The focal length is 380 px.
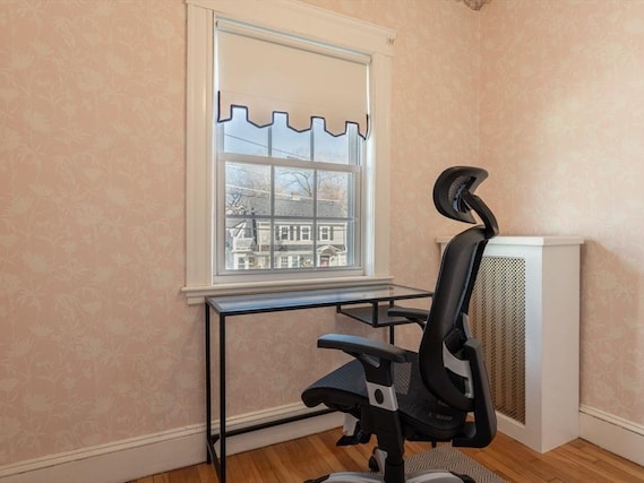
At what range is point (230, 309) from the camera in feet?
5.06

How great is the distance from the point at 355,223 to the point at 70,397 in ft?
5.40

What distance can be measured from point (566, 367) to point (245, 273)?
1772mm

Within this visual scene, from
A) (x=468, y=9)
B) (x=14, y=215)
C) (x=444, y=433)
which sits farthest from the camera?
(x=468, y=9)

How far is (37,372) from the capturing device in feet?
5.16

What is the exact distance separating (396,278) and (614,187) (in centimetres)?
123

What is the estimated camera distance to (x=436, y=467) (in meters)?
1.81

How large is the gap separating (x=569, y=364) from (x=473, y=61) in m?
2.02

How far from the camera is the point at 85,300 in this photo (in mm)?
1640

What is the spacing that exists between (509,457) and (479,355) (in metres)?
1.12

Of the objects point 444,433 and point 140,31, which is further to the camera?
point 140,31

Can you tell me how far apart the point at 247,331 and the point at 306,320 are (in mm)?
329

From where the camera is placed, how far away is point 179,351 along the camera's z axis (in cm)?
182

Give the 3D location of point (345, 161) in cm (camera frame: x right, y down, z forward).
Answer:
(14, -48, 230)

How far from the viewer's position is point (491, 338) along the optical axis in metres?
2.23

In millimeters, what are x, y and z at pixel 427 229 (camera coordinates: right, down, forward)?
(684, -81, 2479)

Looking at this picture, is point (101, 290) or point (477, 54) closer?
point (101, 290)

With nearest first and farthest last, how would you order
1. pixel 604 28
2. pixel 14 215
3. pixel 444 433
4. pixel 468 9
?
pixel 444 433 < pixel 14 215 < pixel 604 28 < pixel 468 9

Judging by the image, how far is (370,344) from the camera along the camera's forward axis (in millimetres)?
1157

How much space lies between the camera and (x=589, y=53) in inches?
80.0

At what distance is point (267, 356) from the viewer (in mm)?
2022

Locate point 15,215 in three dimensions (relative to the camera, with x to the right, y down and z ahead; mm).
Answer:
(-1216, -103, 1524)

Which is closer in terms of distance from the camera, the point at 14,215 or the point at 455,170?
the point at 455,170
